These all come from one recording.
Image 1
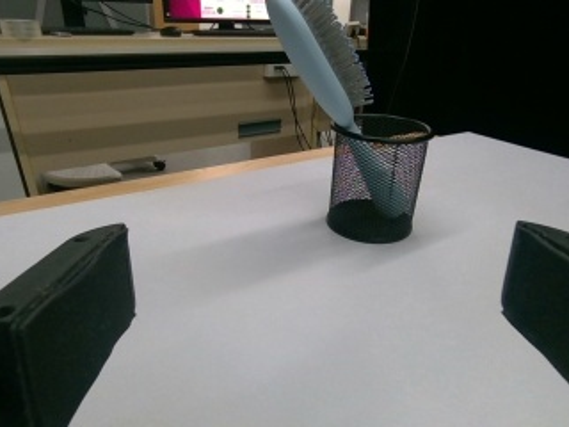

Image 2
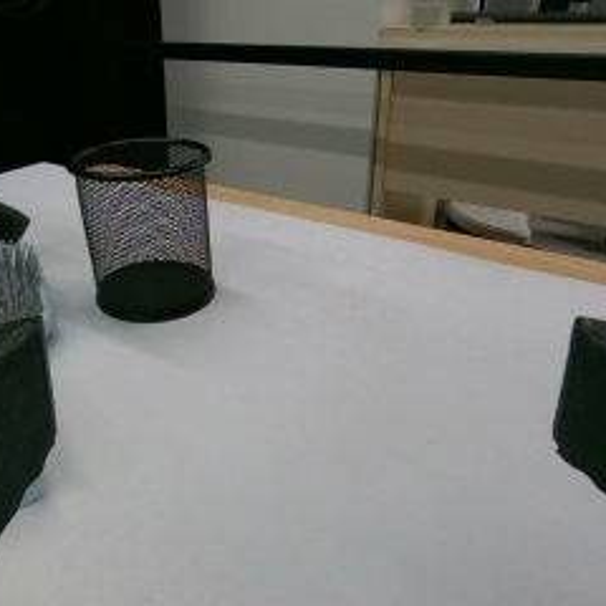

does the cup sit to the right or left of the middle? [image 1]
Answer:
right
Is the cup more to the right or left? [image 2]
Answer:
left
